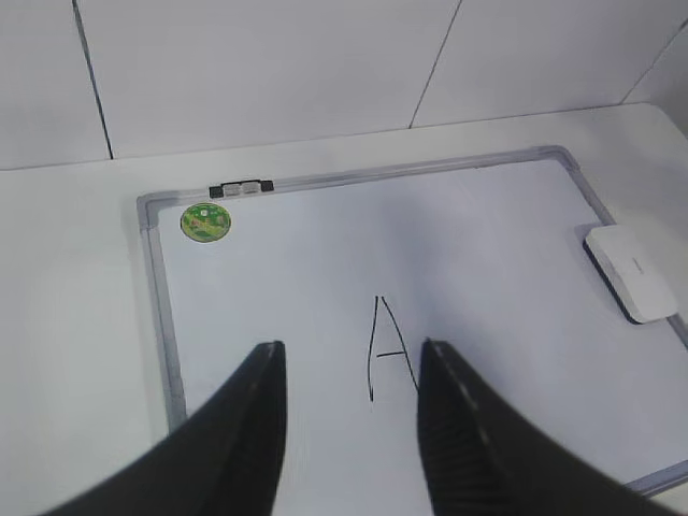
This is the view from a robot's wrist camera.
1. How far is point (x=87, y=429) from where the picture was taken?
~46.0 cm.
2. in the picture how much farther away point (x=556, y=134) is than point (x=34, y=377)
~34.2 cm.
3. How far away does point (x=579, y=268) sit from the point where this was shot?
~67.2 cm.
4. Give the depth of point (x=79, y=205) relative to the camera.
~58.2 cm.
